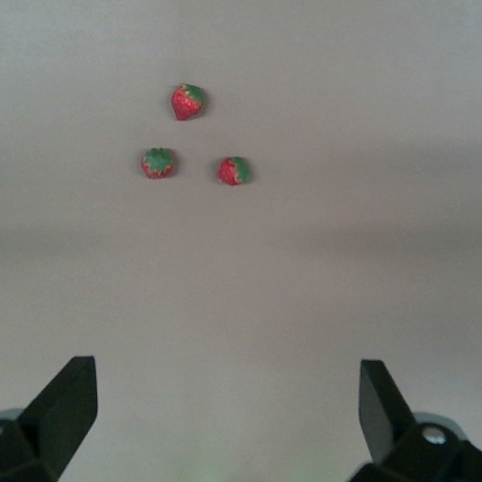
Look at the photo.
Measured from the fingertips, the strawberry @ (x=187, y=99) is 13.0 inches away.
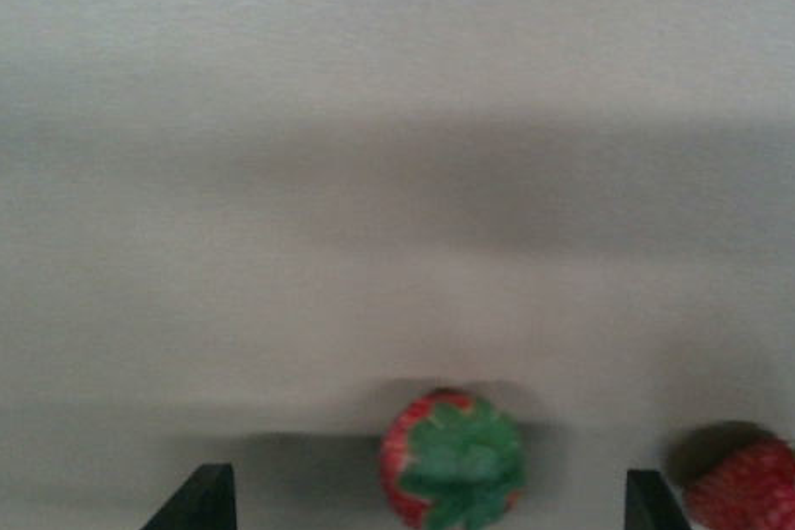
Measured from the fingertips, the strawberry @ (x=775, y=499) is 3.1 inches away.
